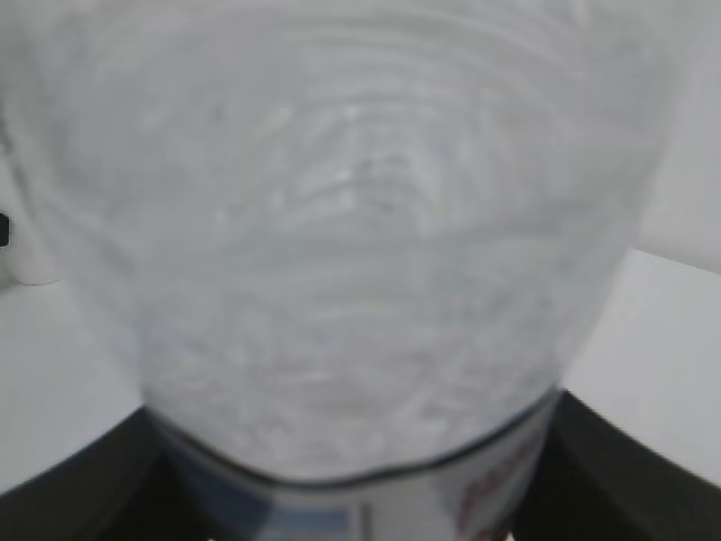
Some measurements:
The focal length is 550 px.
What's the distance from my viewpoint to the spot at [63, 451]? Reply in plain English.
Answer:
It's roughly 32.5 centimeters from the lens.
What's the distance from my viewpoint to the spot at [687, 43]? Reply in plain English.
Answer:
It's roughly 33.4 centimeters from the lens.
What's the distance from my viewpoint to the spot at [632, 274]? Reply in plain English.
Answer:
It's roughly 43.0 centimeters from the lens.
